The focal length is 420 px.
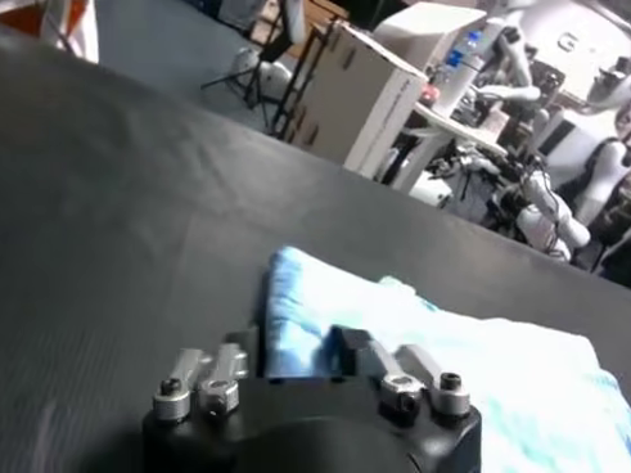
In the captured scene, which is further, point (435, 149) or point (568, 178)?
point (568, 178)

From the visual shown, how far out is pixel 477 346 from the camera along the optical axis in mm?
291

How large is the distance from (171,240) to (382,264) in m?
0.19

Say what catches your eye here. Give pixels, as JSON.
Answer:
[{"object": "blue cloth", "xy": [433, 354]}]

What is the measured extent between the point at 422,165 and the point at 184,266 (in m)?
1.41

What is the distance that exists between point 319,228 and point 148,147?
16.1cm

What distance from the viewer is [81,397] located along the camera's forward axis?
163mm

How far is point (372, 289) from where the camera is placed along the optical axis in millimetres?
290

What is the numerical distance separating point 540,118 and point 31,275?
2323 millimetres

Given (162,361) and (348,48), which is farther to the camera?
(348,48)

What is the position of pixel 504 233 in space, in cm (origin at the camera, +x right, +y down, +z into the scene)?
(98.1, -1.6, 228.6)

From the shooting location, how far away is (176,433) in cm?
14.3

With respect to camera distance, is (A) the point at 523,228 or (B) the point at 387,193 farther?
(A) the point at 523,228

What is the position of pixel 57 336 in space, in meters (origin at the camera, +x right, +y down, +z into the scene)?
(-0.115, 0.044, 0.178)

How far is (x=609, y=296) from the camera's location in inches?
25.12

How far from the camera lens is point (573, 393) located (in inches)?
11.31

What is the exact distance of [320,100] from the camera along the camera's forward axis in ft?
5.42

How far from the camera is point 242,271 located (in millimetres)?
277
